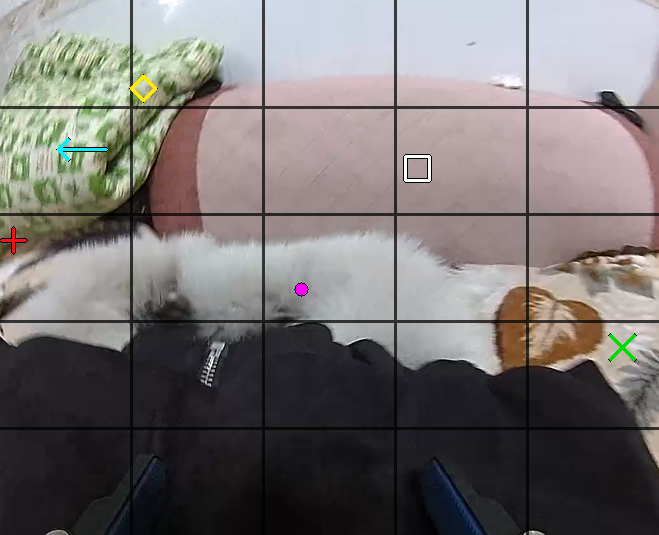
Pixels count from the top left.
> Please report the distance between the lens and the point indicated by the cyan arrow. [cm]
37.0cm
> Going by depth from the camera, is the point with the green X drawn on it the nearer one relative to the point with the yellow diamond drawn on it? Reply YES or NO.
YES
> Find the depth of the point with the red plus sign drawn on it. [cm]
45.8cm
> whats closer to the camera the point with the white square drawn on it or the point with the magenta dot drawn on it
the point with the magenta dot drawn on it
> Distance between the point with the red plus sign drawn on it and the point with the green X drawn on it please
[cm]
77.5cm
